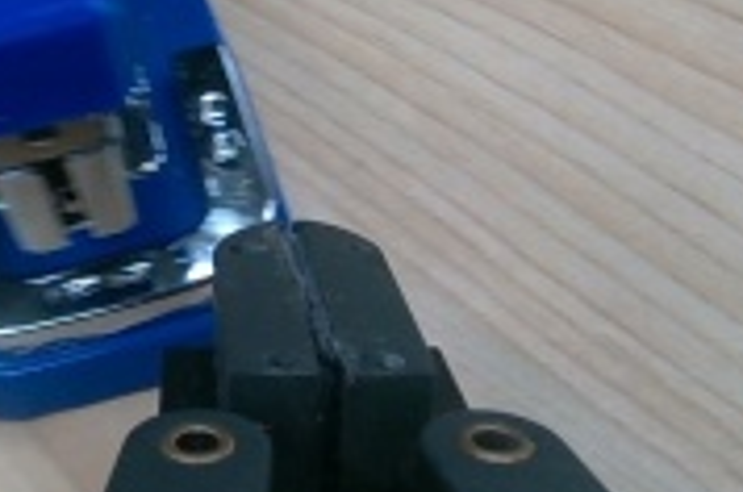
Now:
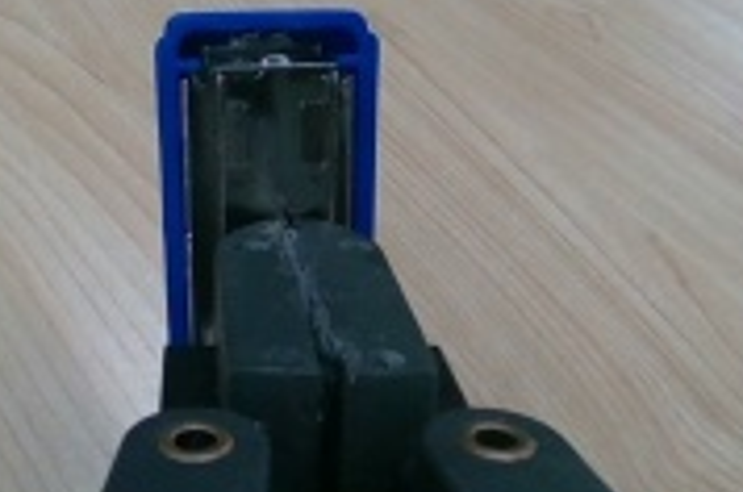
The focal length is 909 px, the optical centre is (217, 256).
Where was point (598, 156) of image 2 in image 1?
out of view
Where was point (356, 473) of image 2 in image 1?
on the gripper
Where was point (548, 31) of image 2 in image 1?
out of view
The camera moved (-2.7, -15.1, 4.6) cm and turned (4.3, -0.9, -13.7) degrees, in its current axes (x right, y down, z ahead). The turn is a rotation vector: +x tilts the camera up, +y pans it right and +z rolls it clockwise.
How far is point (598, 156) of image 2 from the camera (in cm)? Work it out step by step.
Match in image 1: out of view, so can't triangulate
Estimated depth ≈ 25.6 cm
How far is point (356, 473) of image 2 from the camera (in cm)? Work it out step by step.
Match in image 1: it moves with the camera, so can't triangulate
Estimated depth ≈ 8.0 cm
